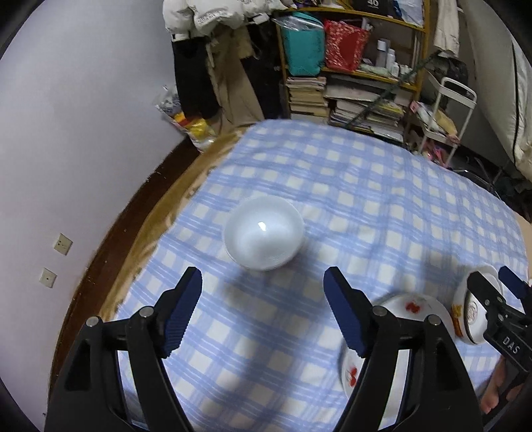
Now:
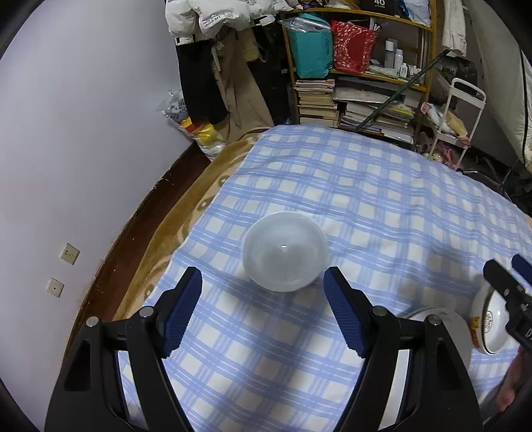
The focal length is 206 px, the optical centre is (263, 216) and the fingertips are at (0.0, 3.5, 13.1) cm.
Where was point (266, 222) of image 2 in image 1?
[247, 207]
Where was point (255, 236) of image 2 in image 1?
[237, 219]
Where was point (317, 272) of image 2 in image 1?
[292, 252]
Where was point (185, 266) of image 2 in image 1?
[171, 249]
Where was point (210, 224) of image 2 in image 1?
[196, 210]
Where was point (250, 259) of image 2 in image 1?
[230, 241]
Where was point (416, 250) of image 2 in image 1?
[395, 238]
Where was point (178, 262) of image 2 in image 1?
[165, 245]
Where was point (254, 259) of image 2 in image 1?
[234, 240]
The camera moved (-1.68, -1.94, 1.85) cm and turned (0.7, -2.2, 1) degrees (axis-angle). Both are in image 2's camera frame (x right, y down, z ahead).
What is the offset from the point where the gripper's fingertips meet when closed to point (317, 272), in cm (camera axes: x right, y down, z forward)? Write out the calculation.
Match in image 1: (292, 252)
Lens distortion: too large to triangulate
Depth ~ 23.4 cm
Right of the camera ~ 6.4 cm
Down from the camera ~ 6.8 cm
Offset = (right, down, depth) - fingertips = (6.4, 6.8, 23.4) - (0.0, 3.5, 13.1) = (6.4, 3.3, 10.3) cm
Is that point where the fingertips would close? no
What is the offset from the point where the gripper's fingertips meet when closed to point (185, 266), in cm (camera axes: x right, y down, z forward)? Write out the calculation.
Match in image 1: (171, 249)
Lens distortion: too large to triangulate
Depth ~ 32.7 cm
Right of the camera ~ -13.3 cm
Down from the camera ~ 8.5 cm
Offset = (right, down, depth) - fingertips = (-13.3, 8.5, 32.7) - (0.0, 3.5, 13.1) = (-13.3, 5.0, 19.6) cm
Is that point where the fingertips would close? no
